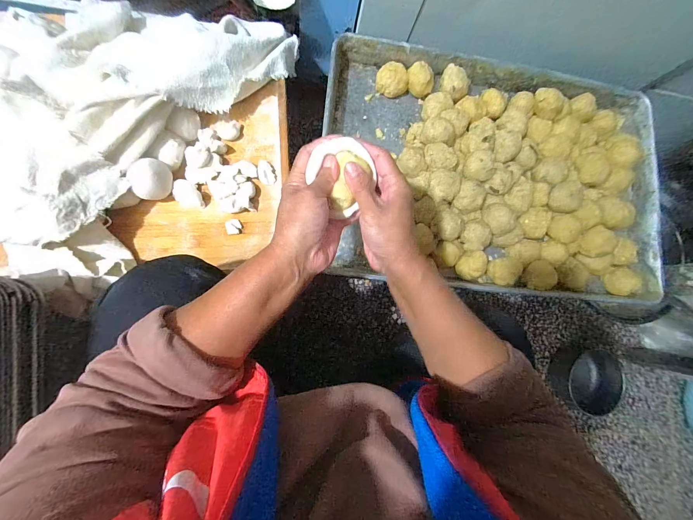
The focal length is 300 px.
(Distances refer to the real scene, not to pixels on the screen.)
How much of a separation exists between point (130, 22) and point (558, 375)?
1168 mm

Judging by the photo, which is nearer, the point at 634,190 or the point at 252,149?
the point at 252,149

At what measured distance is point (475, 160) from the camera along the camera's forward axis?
1.530ft

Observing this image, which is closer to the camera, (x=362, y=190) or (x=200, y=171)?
(x=362, y=190)

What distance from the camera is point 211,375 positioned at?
0.830ft

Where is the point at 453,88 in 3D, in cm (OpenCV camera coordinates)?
(18.1, -29.0, 50.0)

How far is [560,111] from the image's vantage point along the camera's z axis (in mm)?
522

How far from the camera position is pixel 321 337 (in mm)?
729

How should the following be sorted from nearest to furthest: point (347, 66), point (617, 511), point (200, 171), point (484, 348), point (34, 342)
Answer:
point (617, 511) → point (484, 348) → point (34, 342) → point (200, 171) → point (347, 66)

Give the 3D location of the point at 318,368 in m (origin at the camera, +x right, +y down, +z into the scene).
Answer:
(-0.068, 0.264, 0.718)

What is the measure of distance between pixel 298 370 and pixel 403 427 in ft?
1.658

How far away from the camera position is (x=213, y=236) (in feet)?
1.526

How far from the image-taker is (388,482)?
0.679ft

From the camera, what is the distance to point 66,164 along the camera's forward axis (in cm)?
37.4

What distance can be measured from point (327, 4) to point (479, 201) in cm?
42.0

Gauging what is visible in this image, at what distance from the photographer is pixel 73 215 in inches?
14.79

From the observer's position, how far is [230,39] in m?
0.432

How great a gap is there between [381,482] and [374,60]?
58.2 cm

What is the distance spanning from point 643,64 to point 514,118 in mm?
219

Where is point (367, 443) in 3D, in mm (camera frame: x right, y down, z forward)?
(16, 142, 229)

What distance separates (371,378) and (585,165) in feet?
1.950

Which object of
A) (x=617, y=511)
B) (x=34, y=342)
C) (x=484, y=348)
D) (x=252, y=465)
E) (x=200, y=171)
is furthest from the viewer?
(x=200, y=171)

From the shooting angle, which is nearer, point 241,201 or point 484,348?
point 484,348
